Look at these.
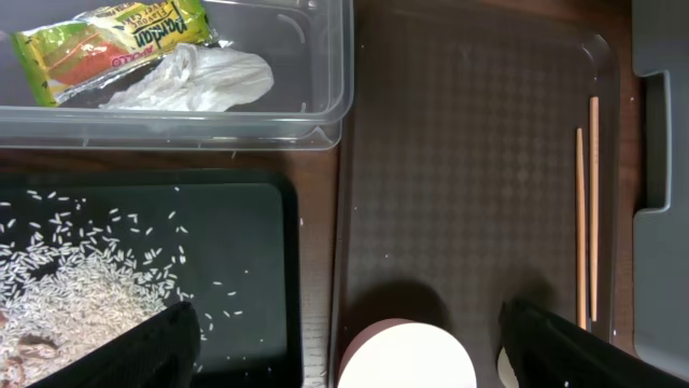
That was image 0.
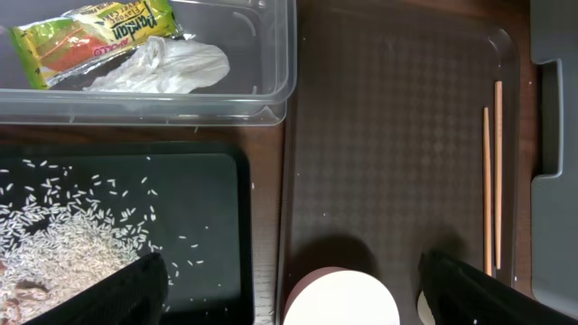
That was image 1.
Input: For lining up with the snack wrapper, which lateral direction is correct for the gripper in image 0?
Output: Left.
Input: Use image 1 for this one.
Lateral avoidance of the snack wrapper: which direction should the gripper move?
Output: Right.
